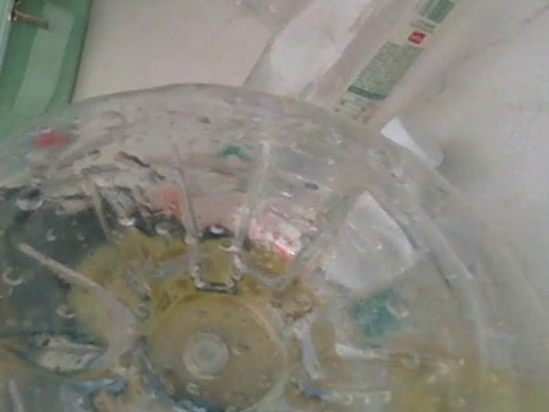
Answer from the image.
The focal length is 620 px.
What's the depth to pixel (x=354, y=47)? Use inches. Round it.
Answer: It's 12 in away.
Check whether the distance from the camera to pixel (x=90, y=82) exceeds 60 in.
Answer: No.
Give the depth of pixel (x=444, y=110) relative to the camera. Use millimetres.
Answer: Maybe 343 mm.
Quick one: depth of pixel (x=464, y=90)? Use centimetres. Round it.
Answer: Approximately 34 cm.
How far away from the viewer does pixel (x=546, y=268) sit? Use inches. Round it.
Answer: Somewhere near 12 in.
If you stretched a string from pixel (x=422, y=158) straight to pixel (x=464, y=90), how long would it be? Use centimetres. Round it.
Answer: approx 6 cm
